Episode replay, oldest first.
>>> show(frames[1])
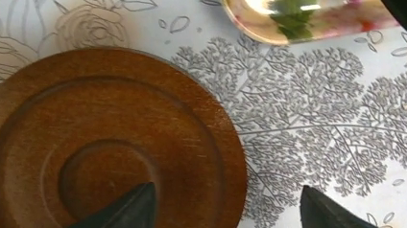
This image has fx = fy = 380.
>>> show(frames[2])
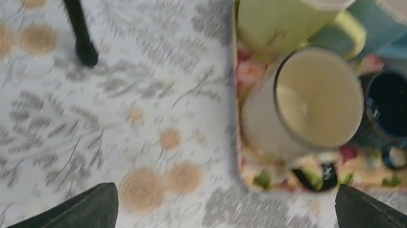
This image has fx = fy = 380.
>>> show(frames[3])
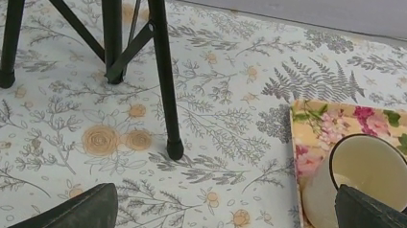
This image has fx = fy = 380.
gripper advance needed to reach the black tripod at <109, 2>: 243 mm
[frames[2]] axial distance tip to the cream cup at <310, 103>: 203 mm
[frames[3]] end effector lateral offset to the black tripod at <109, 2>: left 112 mm
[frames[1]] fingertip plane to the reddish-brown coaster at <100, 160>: 7 mm
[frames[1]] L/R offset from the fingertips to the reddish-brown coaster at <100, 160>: left 49 mm
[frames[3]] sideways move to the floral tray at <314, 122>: right 109 mm
